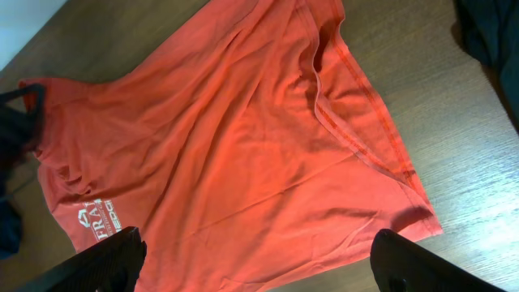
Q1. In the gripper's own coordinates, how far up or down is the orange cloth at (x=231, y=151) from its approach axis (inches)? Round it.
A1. It's 4in down in the gripper's frame.

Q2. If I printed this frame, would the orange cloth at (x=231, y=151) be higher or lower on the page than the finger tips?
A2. In the frame, the orange cloth at (x=231, y=151) appears higher than the finger tips.

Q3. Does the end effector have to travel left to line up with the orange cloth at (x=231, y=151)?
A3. Yes

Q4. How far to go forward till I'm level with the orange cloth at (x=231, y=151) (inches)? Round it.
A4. 12in or so.

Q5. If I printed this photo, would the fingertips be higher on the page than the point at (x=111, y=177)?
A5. No.

